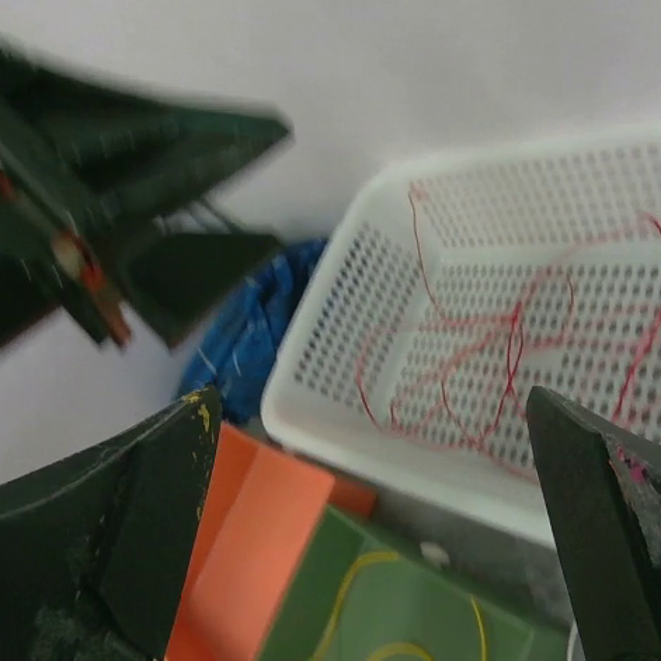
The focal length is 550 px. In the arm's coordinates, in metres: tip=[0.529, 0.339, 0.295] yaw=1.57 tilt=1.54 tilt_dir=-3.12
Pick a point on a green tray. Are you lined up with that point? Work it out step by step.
Green tray: pixel (403, 601)
Where the gripper would land if lowered straight down: (643, 588)
Offset right in the image ≈ -0.171 m
Offset up in the image ≈ 0.016 m (as if seen from straight overhead; perspective puts the point's pixel below the landing spot)
Image right, in the arm's axes = (cos(yaw), sin(yaw)) = (cos(1.57), sin(1.57)) = (0.001, 1.000)
Image up, in the arm's axes = (-sin(yaw), cos(yaw)) = (-1.000, 0.001)
Move = offset right × image right + offset up × image up = -0.171 × (0.001, 1.000) + 0.016 × (-1.000, 0.001) = (-0.016, -0.171) m
Target = tip + move = (0.529, 0.339) + (-0.016, -0.171) = (0.513, 0.168) m
Distance to move = √((-0.016)² + (-0.171)²) = 0.172 m
Lined up (within 0.02 m)? 0.172 ≥ 0.02, so no
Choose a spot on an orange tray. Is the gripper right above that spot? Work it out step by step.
Orange tray: pixel (265, 500)
Where the gripper would land if lowered straight down: (643, 588)
Offset right in the image ≈ -0.333 m
Offset up in the image ≈ 0.130 m
Image right, in the arm's axes = (cos(yaw), sin(yaw)) = (cos(1.57), sin(1.57)) = (0.001, 1.000)
Image up, in the arm's axes = (-sin(yaw), cos(yaw)) = (-1.000, 0.001)
Move = offset right × image right + offset up × image up = -0.333 × (0.001, 1.000) + 0.130 × (-1.000, 0.001) = (-0.130, -0.333) m
Target = tip + move = (0.529, 0.339) + (-0.130, -0.333) = (0.399, 0.006) m
Distance to move = √((-0.130)² + (-0.333)²) = 0.357 m
Lined up (within 0.02 m)? 0.357 ≥ 0.02, so no
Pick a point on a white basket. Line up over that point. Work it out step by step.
White basket: pixel (503, 211)
Where the gripper would land if lowered straight down: (643, 588)
Offset right in the image ≈ -0.014 m
Offset up in the image ≈ 0.289 m
Image right, in the arm's axes = (cos(yaw), sin(yaw)) = (cos(1.57), sin(1.57)) = (0.001, 1.000)
Image up, in the arm's axes = (-sin(yaw), cos(yaw)) = (-1.000, 0.001)
Move = offset right × image right + offset up × image up = -0.014 × (0.001, 1.000) + 0.289 × (-1.000, 0.001) = (-0.289, -0.014) m
Target = tip + move = (0.529, 0.339) + (-0.289, -0.014) = (0.240, 0.325) m
Distance to move = √((-0.289)² + (-0.014)²) = 0.289 m
Already lined up (within 0.02 m)? 0.289 ≥ 0.02, so no
